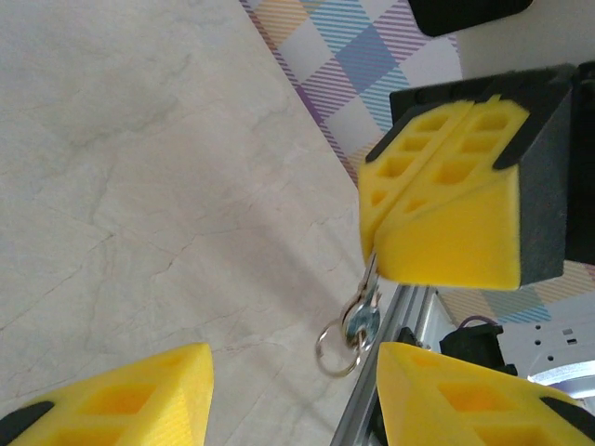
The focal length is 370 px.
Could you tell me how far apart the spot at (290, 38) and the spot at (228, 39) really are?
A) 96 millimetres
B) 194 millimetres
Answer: B
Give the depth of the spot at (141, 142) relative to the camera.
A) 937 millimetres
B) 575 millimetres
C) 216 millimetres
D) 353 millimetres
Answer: D
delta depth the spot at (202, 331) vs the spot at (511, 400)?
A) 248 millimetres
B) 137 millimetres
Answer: A
